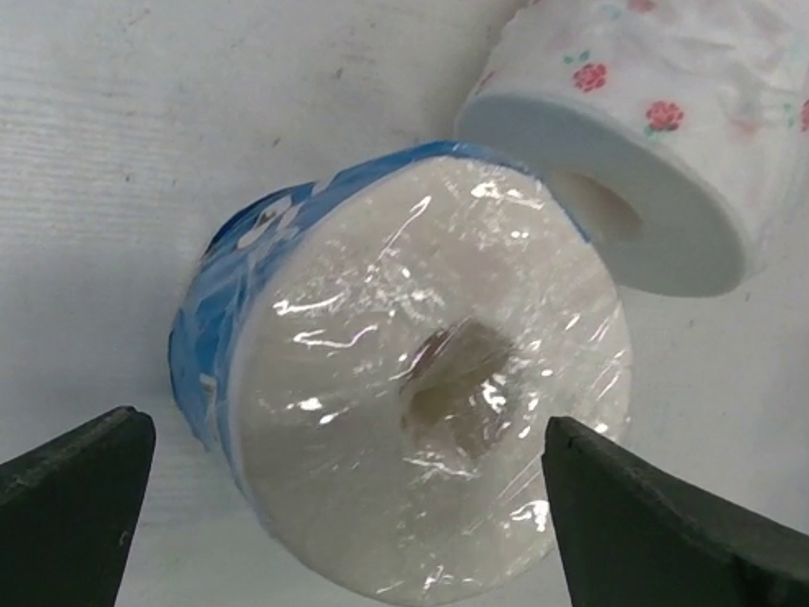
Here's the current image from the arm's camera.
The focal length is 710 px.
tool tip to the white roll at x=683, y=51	5.4 inches
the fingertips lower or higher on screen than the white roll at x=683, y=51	lower
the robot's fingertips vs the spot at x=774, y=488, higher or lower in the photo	higher
